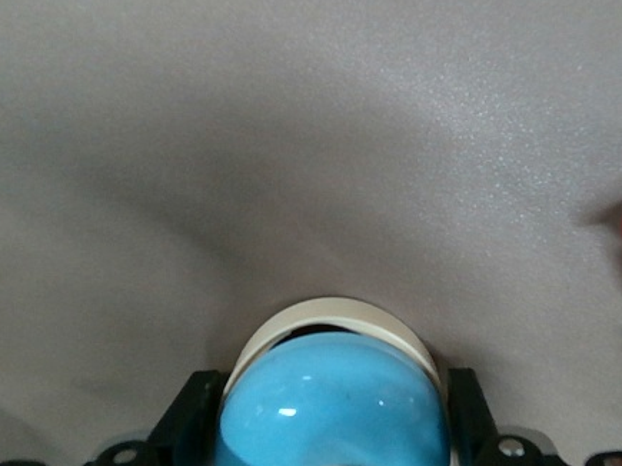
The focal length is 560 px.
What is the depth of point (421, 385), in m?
0.133
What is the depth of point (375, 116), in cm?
14.7
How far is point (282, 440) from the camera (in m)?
0.121
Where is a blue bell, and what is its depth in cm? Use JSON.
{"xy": [333, 433], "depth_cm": 12.1}
